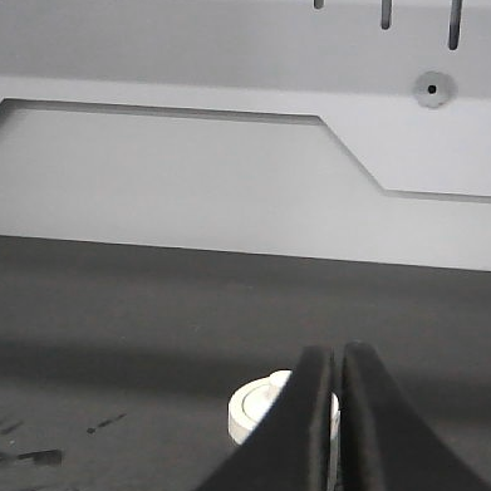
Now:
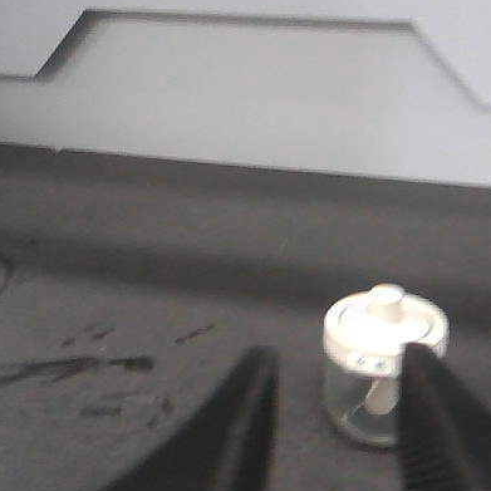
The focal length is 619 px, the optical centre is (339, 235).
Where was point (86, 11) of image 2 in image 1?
[4, 100]
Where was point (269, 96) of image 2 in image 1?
[186, 180]
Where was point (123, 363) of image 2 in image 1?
[32, 457]
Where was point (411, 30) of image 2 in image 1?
[320, 121]
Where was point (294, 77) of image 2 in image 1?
[210, 163]
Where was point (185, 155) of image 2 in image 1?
[102, 237]
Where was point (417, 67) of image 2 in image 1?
[325, 155]
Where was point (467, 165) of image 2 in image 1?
[375, 243]
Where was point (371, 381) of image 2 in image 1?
hidden
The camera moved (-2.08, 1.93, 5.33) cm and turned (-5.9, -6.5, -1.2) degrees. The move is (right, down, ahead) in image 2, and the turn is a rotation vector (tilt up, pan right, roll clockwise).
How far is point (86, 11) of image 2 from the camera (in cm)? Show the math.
Same point in image 1: (4, 100)
Lens distortion: small
Without the rotation = (4, 100) rotated by (5.9, 6.5, 1.2) degrees = (86, 34)
Shift in y = 34 - 11 = 23 px
Pixels from centre = 34 - 235 = -201 px
Depth = (focal length * move down - pixels from centre * move ahead) / shift = (619 * 1.93 - (-201) * 5.33) / 23 = (1194.67 - (-1071.33)) / 23 = 2266 / 23 = 98.5 cm
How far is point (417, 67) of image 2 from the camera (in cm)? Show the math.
Same point in image 1: (325, 155)
Lens distortion: small
Without the rotation = (325, 155) rotated by (5.9, 6.5, 1.2) degrees = (398, 89)
Shift in y = 89 - 67 = 22 px
Pixels from centre = 89 - 235 = -146 px
Depth = (focal length * move down - pixels from centre * move ahead) / shift = (619 * 1.93 - (-146) * 5.33) / 22 = (1194.67 - (-778.18)) / 22 = 1972.85 / 22 = 89.7 cm
